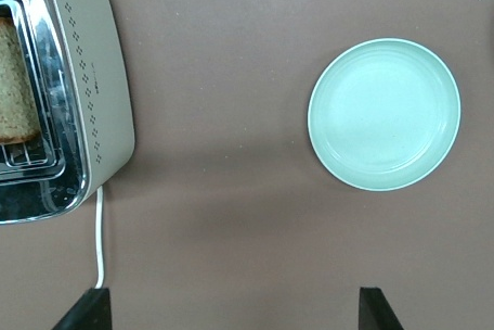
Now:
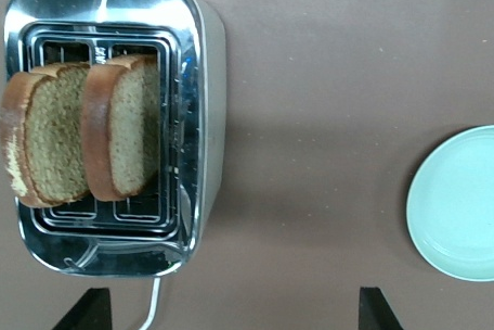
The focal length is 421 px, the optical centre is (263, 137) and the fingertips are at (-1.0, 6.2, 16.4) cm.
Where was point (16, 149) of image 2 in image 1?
out of view
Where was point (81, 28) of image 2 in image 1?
out of view
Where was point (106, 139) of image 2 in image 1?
out of view
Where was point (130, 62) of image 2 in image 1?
out of view
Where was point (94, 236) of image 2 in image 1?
out of view
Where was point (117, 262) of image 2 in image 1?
[19, 205]
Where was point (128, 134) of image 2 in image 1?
out of view
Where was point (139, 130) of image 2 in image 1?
[13, 83]
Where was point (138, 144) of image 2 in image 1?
[14, 96]
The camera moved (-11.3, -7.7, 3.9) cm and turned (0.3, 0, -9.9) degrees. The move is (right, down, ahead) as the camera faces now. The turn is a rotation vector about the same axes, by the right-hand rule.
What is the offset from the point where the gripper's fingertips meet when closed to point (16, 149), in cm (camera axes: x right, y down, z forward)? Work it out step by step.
In image 1: out of view, so can't triangulate
Depth ≈ 27.7 cm
Right of the camera = (x - centre x) · depth / focal length = (16 - 263) · 27.7 / 421 = -16.3 cm
Down from the camera = (y - centre y) · depth / focal length = (149 - 137) · 27.7 / 421 = 0.8 cm
Offset = (right, down, depth) - fingertips = (-16.3, 0.8, 27.7) - (-1.0, 6.2, 16.4) = (-15.3, -5.4, 11.3) cm
If I closed now, would that point be between the fingertips? no
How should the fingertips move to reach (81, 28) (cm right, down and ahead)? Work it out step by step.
In image 1: out of view, so can't triangulate
Depth ≈ 30.8 cm
Right of the camera = (x - centre x) · depth / focal length = (81 - 263) · 30.8 / 421 = -13.3 cm
Down from the camera = (y - centre y) · depth / focal length = (28 - 137) · 30.8 / 421 = -8.0 cm
Offset = (right, down, depth) - fingertips = (-13.3, -8.0, 30.8) - (-1.0, 6.2, 16.4) = (-12.3, -14.2, 14.4) cm
If I closed now, would that point be between the fingertips? no
